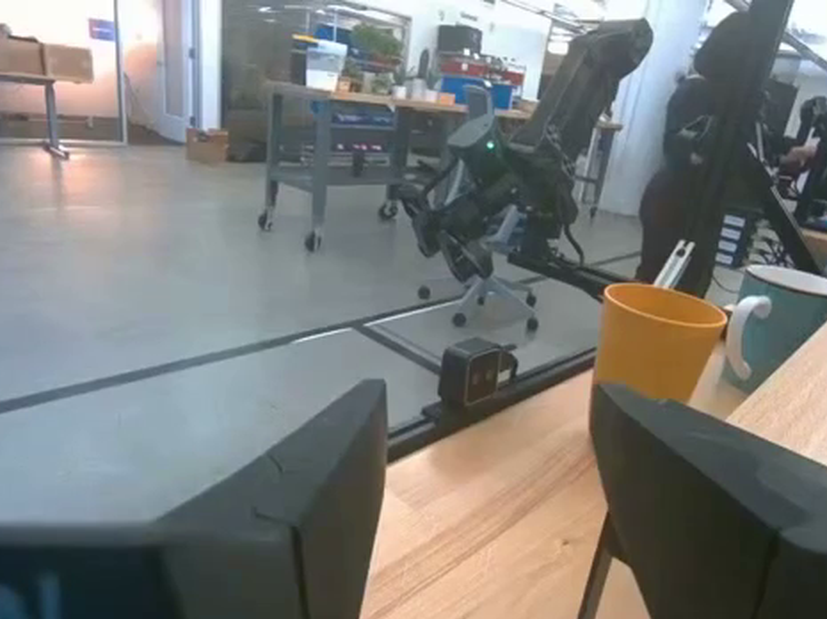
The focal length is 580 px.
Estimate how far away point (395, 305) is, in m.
2.937
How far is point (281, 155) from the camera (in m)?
3.906
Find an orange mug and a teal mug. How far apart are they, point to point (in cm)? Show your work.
Orange mug: at (662, 328), depth ≈ 38.3 cm
Teal mug: at (788, 303), depth ≈ 54.5 cm
Difference across the image ≈ 18.7 cm
Depth difference = 54.5 − 38.3 = 16.2 cm
Distance = √(difference across the image² + depth difference²) = √(18.7² + 16.2²) = 24.7 cm
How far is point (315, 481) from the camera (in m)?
0.070
